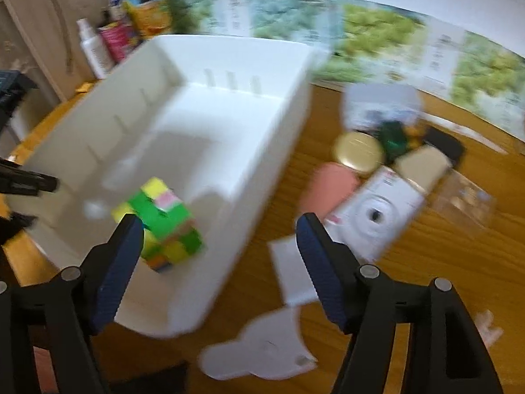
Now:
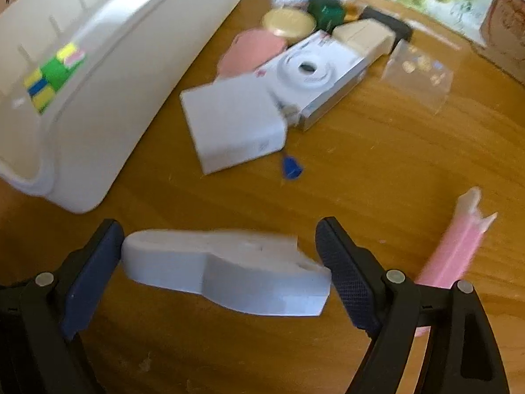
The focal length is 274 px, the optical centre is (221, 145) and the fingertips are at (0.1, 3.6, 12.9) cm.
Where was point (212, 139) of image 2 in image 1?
[299, 294]
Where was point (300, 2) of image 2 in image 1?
[369, 127]
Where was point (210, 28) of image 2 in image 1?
[287, 158]
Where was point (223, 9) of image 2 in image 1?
[297, 134]
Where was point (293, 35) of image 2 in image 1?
[363, 170]
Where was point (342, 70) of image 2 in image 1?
[404, 215]
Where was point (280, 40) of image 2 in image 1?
[351, 176]
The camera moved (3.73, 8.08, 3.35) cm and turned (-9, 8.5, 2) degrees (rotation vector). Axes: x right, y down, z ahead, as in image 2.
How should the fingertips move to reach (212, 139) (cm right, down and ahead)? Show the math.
Match in image 1: (299, 294)
Lens distortion: too large to triangulate
Depth by eye ~ 15.7 cm
Right of the camera = (x - centre x) * depth / focal length = (212 - 221) * 15.7 / 274 = -0.5 cm
Down from the camera = (y - centre y) * depth / focal length = (139 - 145) * 15.7 / 274 = -0.3 cm
From the fingertips = (right, down, depth) - fingertips = (-0.5, -0.3, 15.7) - (0.1, 3.6, 12.9) = (-0.6, -3.9, 2.8) cm
Is that point where the fingertips would close? no
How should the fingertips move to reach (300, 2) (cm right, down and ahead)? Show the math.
Match in image 1: (369, 127)
Lens distortion: too large to triangulate
Depth by eye ~ 24.7 cm
Right of the camera ~ 8.2 cm
Down from the camera ~ -14.9 cm
From the fingertips = (right, down, depth) - fingertips = (8.2, -14.9, 24.7) - (0.1, 3.6, 12.9) = (8.1, -18.5, 11.8) cm
Is that point where the fingertips would close? no
